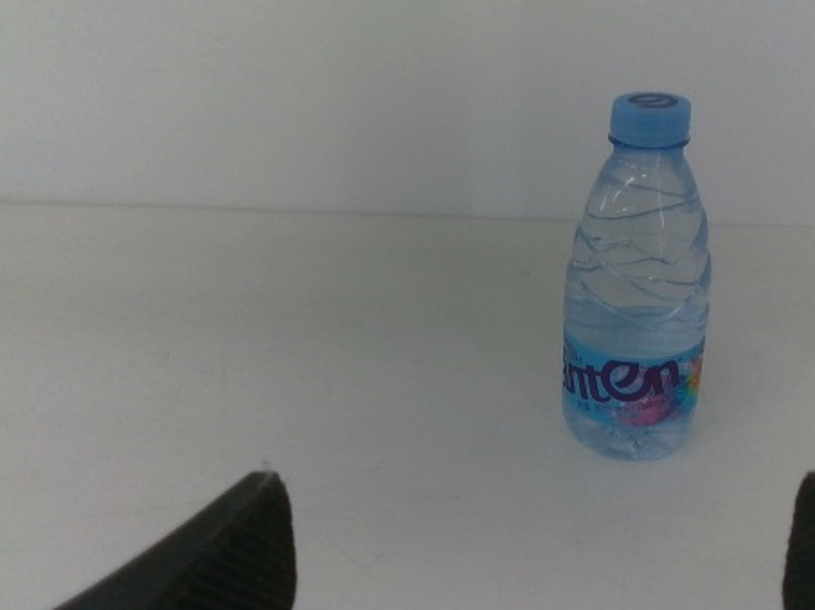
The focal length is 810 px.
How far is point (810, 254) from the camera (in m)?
0.584
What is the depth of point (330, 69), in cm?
59.1
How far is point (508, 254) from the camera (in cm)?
58.5
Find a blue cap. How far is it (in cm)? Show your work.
Location: (648, 112)
Edge pixels: (610, 120), (689, 120)
Apparent size = 689 - 610 = 79 px
Actual size ≈ 3.0 cm
Depth = focal length * actual size / apparent size = 810 * 3.0 / 79 = 30.8 cm
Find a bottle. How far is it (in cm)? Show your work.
Location: (635, 308)
Edge pixels: (627, 458), (648, 92)
Apparent size = sqrt((648 - 627)^2 + (458 - 92)^2) = 367 px
Actual size ≈ 16.5 cm
Depth = focal length * actual size / apparent size = 810 * 16.5 / 367 = 36.4 cm
